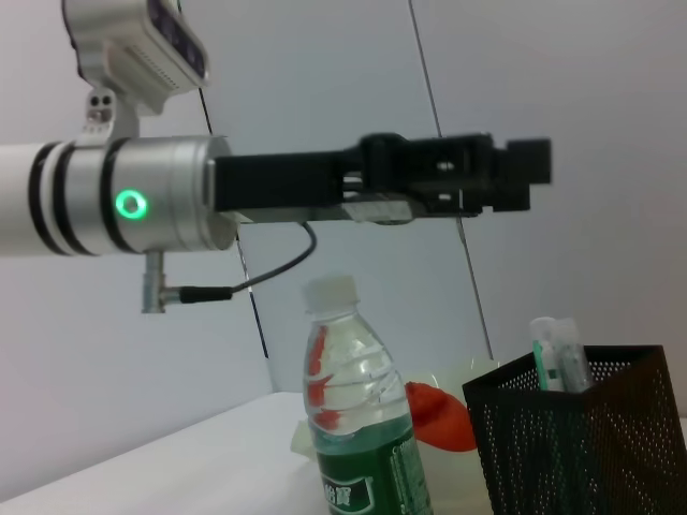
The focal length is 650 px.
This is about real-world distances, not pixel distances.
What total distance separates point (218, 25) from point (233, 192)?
62.9 centimetres

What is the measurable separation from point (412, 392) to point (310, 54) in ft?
1.379

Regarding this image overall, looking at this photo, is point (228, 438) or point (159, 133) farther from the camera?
point (159, 133)

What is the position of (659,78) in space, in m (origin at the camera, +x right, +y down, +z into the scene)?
(0.224, -0.131, 0.476)

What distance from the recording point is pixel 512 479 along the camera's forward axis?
1.046ft

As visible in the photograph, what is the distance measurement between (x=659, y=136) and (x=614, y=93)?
0.047 m

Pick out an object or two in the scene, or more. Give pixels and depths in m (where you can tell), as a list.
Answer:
- grey art knife [571, 361]: 0.347 m
- red-orange orange [440, 418]: 0.482 m
- pale fruit plate [472, 376]

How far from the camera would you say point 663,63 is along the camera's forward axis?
47.1 cm

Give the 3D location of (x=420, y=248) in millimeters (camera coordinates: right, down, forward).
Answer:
(73, -11, 679)

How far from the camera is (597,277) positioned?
0.544m

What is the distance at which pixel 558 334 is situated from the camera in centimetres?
35.3

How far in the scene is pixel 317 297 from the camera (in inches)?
14.37

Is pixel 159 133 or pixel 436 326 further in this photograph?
pixel 159 133

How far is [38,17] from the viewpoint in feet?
2.621

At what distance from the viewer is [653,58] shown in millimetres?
476

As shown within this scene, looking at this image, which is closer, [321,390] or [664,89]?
[321,390]

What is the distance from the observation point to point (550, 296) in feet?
1.903

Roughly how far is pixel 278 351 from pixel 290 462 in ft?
1.021
